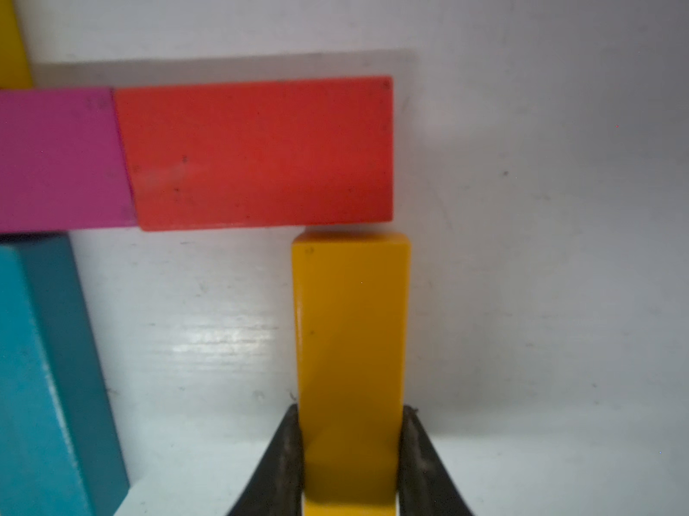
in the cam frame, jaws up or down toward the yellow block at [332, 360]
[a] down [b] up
b
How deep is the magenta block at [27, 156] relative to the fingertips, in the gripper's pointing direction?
0.6 cm
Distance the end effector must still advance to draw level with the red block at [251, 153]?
0.8 cm
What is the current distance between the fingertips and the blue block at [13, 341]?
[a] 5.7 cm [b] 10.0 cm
b
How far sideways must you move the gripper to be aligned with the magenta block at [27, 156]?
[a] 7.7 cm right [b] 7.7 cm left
b
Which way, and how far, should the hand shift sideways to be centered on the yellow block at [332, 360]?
0.8 cm left
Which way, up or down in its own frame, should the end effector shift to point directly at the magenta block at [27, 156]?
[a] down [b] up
b
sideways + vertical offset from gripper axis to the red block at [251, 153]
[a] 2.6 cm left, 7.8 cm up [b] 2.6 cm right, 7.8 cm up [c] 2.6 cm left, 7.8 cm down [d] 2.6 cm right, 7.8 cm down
a
